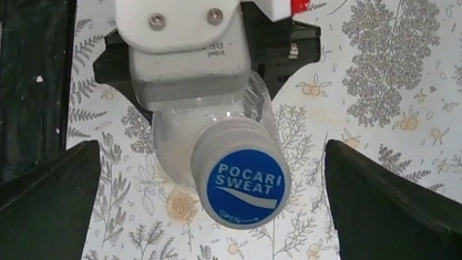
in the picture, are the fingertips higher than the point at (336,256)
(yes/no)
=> yes
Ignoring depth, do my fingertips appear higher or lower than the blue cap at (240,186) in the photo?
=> higher
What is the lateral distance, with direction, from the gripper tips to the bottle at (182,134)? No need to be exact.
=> 1 cm left
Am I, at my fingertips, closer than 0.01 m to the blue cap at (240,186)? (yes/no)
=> no
